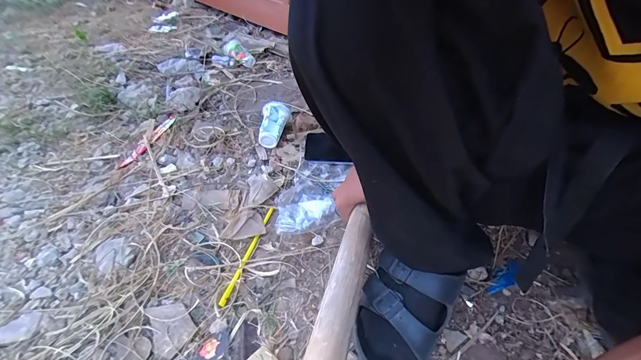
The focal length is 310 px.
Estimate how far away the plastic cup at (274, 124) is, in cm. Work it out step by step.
Opposite edges: (278, 101), (270, 148)
Physical size ≈ 10.9 cm
Apparent size = √((278 − 270)² + (148 − 101)²) = 48 px
Depth = focal length × physical size ÷ apparent size = 310 × 10.9 ÷ 48 = 70.4 cm
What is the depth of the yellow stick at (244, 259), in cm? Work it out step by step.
Opposite edges: (272, 207), (220, 307)
Physical size ≈ 18.3 cm
Apparent size = √((272 − 220)² + (307 − 207)²) = 113 px
Depth = focal length × physical size ÷ apparent size = 310 × 18.3 ÷ 113 = 50.2 cm
